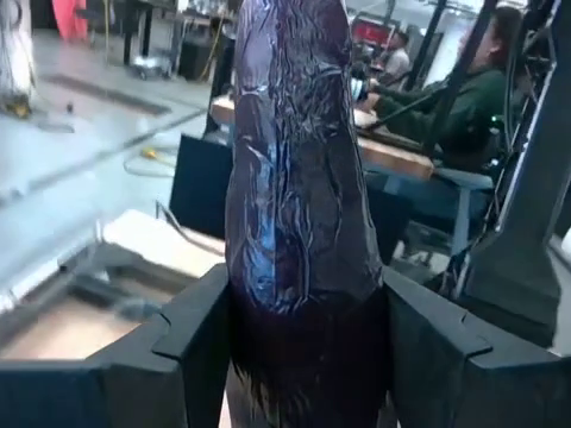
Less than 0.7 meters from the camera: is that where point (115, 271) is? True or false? True
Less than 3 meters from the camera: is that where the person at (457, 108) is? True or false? True
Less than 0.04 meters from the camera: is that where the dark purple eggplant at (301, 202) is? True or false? False
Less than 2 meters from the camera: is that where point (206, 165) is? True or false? True
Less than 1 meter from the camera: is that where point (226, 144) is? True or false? False
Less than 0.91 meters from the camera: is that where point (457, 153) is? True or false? False
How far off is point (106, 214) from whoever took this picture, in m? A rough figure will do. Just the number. 2.0
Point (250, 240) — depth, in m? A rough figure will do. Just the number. 0.1
